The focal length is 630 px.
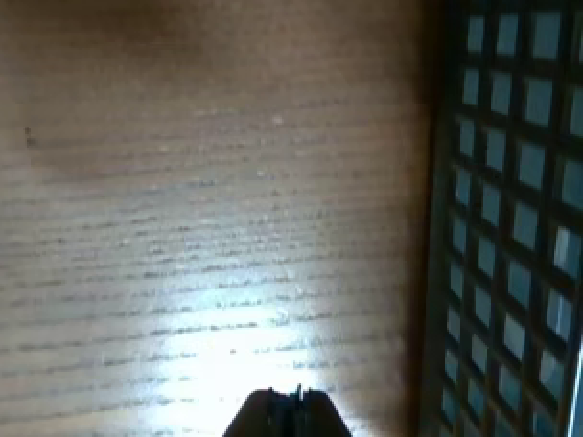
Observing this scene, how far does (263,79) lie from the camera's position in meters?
0.159

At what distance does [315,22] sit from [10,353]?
0.389 ft

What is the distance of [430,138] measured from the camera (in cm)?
17.3

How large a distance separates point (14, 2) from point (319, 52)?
0.074 metres

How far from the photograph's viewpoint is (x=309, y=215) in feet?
0.567

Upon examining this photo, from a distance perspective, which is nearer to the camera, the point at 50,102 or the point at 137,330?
the point at 50,102

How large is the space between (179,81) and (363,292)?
8.0 centimetres

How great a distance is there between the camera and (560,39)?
113mm

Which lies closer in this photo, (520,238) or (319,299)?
(520,238)

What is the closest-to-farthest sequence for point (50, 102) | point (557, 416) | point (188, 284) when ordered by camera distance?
point (557, 416) < point (50, 102) < point (188, 284)

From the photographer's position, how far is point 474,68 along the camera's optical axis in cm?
14.7

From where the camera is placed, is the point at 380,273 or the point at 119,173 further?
the point at 380,273

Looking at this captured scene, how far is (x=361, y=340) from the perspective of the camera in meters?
0.188

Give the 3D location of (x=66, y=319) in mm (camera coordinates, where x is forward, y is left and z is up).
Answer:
(166, 60, -27)

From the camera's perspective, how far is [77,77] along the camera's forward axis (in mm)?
149

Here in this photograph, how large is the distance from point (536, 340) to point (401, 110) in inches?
2.84

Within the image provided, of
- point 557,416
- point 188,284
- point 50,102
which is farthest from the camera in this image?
point 188,284

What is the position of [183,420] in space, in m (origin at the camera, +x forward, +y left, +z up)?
(0.182, 0.032, -0.059)

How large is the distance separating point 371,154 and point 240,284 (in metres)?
0.051

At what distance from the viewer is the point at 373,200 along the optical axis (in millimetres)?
176

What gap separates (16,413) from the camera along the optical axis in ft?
0.559

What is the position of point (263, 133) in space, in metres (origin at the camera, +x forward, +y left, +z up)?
(0.163, 0.007, 0.022)
